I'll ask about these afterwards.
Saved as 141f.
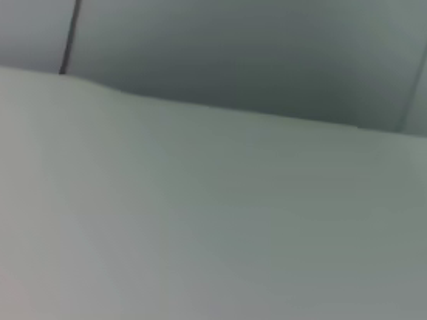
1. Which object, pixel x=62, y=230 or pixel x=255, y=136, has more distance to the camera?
Pixel x=255, y=136.
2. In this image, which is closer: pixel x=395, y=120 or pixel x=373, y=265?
Pixel x=373, y=265.
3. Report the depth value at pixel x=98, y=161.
26.7 inches.
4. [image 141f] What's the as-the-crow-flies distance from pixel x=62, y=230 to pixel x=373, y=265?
8.2 inches.
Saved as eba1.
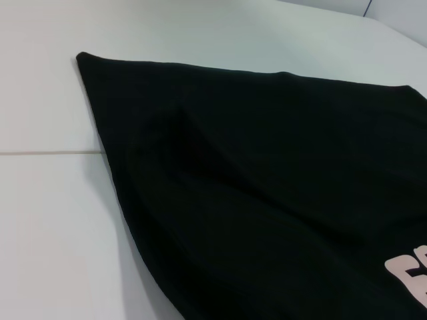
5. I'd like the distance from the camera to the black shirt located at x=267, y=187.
13.2 inches.
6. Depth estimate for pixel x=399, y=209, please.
14.5 inches.
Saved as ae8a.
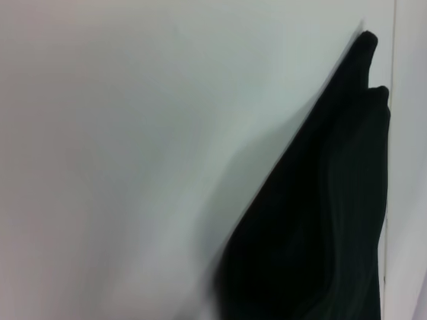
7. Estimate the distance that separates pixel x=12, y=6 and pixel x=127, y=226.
2.7 inches.
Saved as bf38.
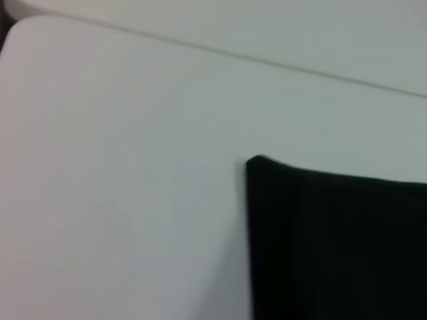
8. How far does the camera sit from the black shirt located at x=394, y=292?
11.5 inches.
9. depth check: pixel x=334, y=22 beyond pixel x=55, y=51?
Yes.
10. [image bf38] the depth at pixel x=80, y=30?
14.8 inches.
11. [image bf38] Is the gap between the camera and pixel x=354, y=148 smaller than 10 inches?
No.
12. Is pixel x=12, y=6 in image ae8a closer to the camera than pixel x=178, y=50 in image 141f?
Yes.
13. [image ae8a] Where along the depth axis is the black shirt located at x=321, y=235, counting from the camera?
8.2 inches.
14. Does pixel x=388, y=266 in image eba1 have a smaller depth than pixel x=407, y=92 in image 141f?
Yes.
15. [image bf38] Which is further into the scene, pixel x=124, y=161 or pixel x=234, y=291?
Pixel x=124, y=161.
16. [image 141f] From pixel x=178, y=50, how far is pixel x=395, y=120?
9.8 inches.
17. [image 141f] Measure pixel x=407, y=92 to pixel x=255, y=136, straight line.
9.0 inches.
